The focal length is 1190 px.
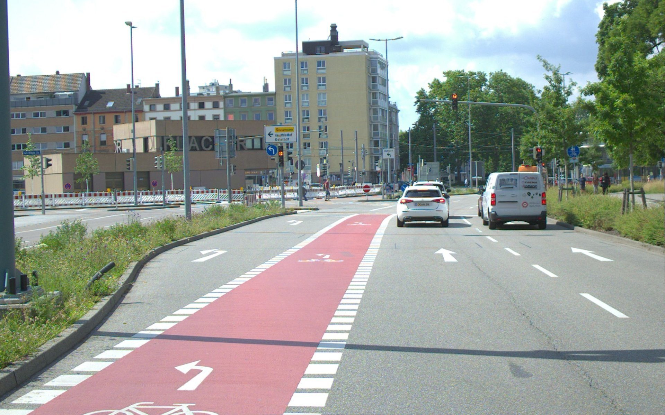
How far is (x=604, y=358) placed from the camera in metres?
10.2

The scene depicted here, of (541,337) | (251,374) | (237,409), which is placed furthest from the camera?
(541,337)

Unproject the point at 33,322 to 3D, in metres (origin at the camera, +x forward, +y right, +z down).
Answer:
(10.47, -2.61, 1.05)

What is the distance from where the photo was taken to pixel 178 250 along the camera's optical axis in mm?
26499

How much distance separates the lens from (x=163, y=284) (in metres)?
17.6

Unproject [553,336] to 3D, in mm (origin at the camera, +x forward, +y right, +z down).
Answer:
(11788, 2219, 1314)

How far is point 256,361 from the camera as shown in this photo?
10104 mm

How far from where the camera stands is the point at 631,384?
8.86 metres

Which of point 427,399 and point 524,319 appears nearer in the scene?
point 427,399

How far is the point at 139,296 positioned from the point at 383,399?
790 centimetres

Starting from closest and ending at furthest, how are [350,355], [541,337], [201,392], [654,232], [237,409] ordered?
[237,409] < [201,392] < [350,355] < [541,337] < [654,232]

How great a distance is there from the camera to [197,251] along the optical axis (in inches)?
1046

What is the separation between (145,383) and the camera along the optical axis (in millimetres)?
8887

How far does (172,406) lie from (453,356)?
3.17 meters

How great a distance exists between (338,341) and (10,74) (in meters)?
4.35

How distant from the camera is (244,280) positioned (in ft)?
60.6

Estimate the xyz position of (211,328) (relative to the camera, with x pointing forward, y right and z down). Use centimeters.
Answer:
(1226, -123, 128)

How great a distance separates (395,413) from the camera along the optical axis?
780 cm

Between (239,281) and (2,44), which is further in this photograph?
(239,281)

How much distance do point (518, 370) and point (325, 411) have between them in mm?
2298

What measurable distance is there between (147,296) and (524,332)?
224 inches

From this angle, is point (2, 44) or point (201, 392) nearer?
point (201, 392)

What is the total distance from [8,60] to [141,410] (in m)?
5.53
